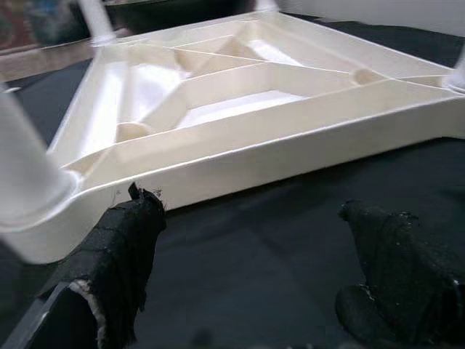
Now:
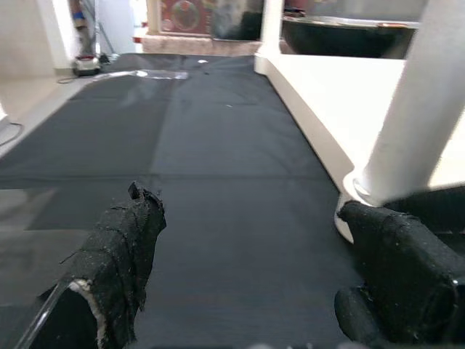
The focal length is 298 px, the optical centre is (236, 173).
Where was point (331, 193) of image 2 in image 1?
hidden
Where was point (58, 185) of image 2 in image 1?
out of view
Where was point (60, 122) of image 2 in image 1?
out of view
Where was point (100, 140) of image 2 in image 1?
out of view
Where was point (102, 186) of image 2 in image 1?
out of view
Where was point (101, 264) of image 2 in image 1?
on the gripper
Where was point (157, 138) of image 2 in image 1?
out of view
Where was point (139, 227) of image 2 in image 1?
on the gripper
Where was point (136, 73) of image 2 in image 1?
out of view
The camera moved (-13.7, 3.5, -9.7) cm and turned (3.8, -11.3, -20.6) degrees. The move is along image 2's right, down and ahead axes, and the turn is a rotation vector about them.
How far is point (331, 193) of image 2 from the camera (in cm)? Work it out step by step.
Match in image 1: hidden, so can't triangulate
Depth by eye ≈ 26.3 cm
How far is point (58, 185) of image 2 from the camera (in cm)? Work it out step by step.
Match in image 1: out of view, so can't triangulate
Depth by eye ≈ 25.0 cm
